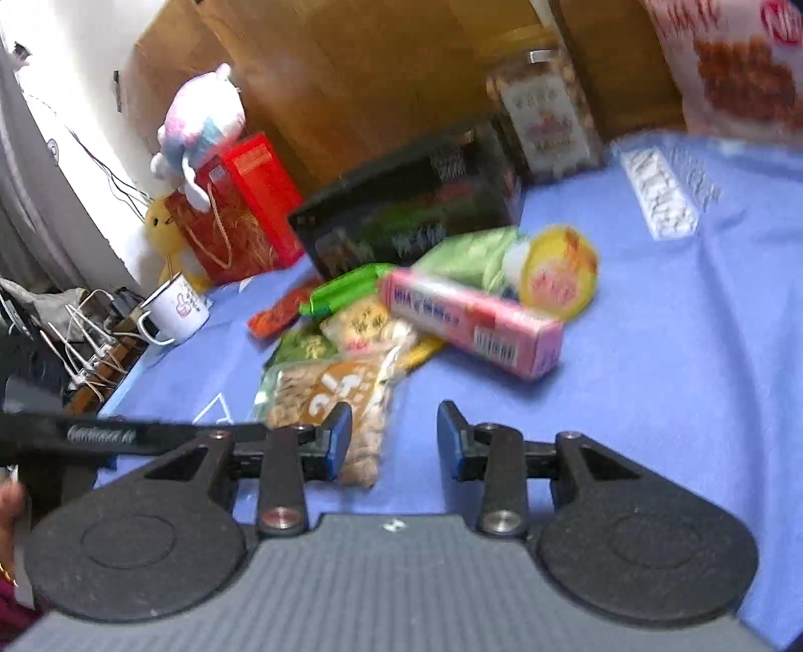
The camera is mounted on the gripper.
Operator: How far away from the viewer does the red gift box near (241,200) sit?
Robot: around 0.452 m
Operator: What's the distance to the yellow jelly cup from the camera position?
Robot: around 0.160 m
Operator: Tell me: the white mug or the pink box near (472,321), which is nearer the camera?
Robot: the pink box
